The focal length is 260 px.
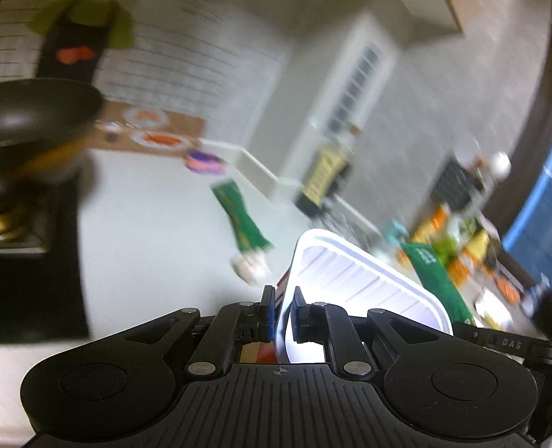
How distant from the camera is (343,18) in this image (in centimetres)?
50.2

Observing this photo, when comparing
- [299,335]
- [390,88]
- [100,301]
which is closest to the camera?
[299,335]

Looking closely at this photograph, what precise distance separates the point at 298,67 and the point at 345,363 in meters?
0.731

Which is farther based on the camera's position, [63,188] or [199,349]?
[63,188]

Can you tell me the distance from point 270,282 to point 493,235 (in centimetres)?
71.8

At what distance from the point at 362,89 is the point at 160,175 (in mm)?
566

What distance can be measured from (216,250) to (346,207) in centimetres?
44.9

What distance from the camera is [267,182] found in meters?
0.692

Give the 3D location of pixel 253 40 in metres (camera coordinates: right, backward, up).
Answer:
(-0.062, -0.568, 0.487)

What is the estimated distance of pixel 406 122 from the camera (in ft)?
1.995

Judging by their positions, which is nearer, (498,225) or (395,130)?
(395,130)

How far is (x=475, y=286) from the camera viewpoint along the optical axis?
28.31 inches

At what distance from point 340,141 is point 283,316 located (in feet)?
1.988

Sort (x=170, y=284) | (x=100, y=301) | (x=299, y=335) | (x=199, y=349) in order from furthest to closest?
(x=170, y=284) → (x=100, y=301) → (x=299, y=335) → (x=199, y=349)

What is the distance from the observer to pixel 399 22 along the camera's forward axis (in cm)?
51.4

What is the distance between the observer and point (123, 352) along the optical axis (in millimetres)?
59

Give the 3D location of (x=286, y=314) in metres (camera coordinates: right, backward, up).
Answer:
(0.005, -0.125, -0.045)

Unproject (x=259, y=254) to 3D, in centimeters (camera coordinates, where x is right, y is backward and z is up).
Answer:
(-2.5, -39.9, -4.6)

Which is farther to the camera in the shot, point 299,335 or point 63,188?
point 63,188

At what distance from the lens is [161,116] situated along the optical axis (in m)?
0.572

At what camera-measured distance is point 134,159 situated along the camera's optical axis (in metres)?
0.548

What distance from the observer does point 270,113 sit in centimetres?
69.9

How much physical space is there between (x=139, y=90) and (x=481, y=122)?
82.5cm
